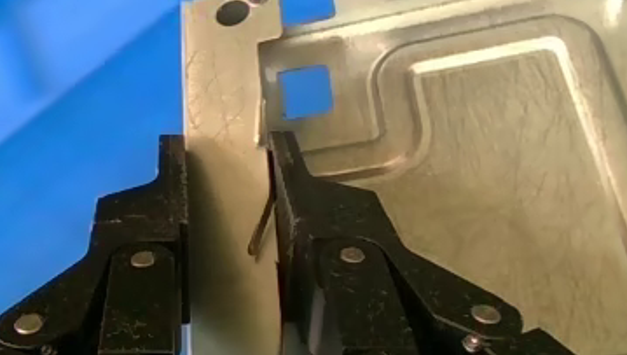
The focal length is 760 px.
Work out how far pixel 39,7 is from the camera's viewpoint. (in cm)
Pixel 39,7 has a depth from the camera of 29.9 cm.
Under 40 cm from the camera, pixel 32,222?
yes
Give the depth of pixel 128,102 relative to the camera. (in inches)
The distance from the camera to pixel 128,102 is 12.9 in.
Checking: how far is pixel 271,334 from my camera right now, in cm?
The estimated depth of pixel 271,334 from the camera is 15.1 cm.
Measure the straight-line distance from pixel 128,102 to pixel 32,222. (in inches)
Going straight from pixel 128,102 to pixel 32,222 covers 2.8 in.
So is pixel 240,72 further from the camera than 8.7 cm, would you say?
yes
